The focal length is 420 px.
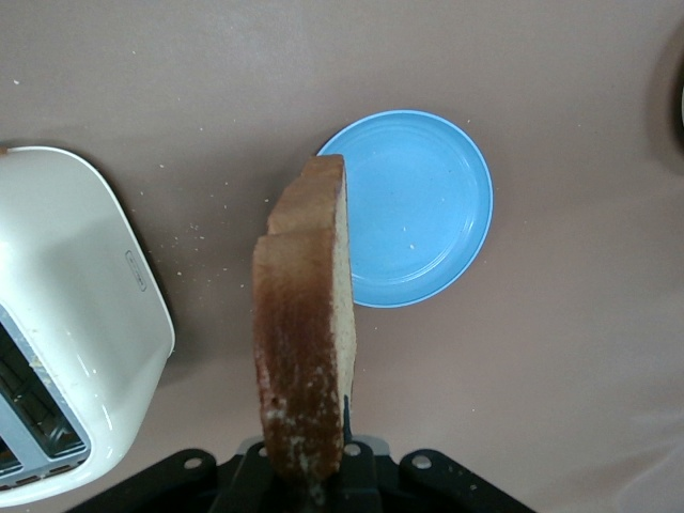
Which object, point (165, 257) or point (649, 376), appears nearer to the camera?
point (165, 257)

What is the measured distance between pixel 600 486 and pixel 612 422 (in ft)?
0.45

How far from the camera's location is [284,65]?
1.172 feet

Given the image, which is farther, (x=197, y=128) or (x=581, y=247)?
(x=581, y=247)

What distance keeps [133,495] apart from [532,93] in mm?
446

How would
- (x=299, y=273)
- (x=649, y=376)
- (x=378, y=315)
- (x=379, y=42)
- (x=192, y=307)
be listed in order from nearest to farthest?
(x=299, y=273)
(x=379, y=42)
(x=192, y=307)
(x=378, y=315)
(x=649, y=376)

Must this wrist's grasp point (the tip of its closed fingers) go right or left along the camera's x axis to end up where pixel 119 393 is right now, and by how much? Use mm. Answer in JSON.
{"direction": "left", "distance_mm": 148}

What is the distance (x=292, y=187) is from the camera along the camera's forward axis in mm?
155

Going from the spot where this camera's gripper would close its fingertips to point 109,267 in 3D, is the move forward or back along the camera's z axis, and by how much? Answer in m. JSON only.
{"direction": "forward", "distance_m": 0.150}

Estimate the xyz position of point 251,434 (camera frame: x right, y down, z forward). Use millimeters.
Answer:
(-115, 212, 503)

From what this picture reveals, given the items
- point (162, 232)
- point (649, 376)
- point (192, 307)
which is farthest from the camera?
point (649, 376)

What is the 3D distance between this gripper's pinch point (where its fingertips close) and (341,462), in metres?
0.06

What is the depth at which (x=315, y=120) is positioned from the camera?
1.242ft

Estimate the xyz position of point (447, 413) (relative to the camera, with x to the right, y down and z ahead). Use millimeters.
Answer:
(135, 202, 549)

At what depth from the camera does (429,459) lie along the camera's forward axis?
0.11 meters

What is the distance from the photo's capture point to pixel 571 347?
21.36 inches

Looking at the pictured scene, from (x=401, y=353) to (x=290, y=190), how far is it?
38.4 centimetres

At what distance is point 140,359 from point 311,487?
276 mm

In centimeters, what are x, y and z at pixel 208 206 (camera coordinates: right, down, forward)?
(-12.9, -5.1, 39.1)

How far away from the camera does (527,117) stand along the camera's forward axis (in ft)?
1.36

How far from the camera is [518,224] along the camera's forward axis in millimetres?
458

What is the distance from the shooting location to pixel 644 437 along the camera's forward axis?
0.64 metres

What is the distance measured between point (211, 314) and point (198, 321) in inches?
0.59

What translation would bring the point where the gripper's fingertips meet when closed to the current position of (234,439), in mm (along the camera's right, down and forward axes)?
(-125, 156, 338)

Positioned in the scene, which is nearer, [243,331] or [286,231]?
[286,231]

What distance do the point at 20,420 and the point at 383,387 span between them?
36.0 cm

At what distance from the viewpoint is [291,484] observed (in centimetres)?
10.4
